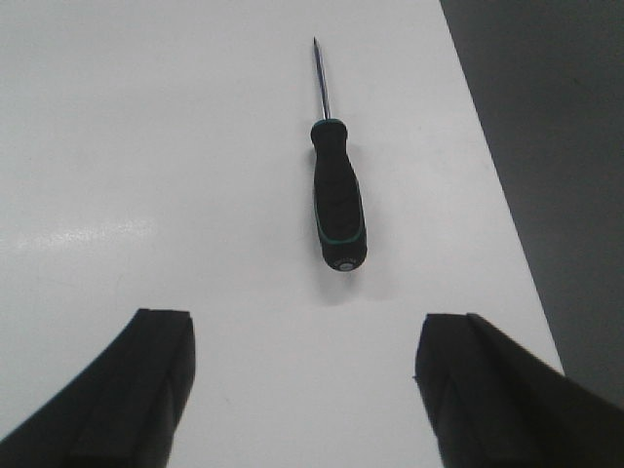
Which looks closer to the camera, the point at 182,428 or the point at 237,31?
the point at 182,428

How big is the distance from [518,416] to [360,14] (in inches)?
15.13

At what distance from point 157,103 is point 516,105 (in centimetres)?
128.1

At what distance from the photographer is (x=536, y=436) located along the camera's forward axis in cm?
7.6

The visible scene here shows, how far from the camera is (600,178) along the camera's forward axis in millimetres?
1319

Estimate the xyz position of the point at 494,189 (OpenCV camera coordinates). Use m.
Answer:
(0.119, -0.019, 0.317)

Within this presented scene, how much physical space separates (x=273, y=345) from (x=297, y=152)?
0.14 meters

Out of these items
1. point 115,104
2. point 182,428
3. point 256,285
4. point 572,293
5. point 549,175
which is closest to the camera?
point 182,428

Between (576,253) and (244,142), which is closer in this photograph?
(244,142)

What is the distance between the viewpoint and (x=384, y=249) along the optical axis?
0.30 meters

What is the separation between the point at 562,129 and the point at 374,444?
135.5 centimetres

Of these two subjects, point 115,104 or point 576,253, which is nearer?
point 115,104

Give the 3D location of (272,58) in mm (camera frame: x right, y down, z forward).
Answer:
(-32, -129, 389)

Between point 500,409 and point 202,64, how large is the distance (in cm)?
36.5

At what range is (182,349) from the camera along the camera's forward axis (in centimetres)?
10.3

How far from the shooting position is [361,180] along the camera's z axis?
12.74 inches

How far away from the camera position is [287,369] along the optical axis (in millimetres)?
265

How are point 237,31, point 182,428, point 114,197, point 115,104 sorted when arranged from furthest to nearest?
point 237,31
point 115,104
point 114,197
point 182,428

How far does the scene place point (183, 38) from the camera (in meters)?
0.41

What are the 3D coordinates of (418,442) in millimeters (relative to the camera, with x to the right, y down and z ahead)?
(53, 111, 243)

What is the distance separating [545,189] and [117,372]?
1.38 metres

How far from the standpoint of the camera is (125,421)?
0.08m

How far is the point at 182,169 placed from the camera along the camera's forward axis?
340 mm
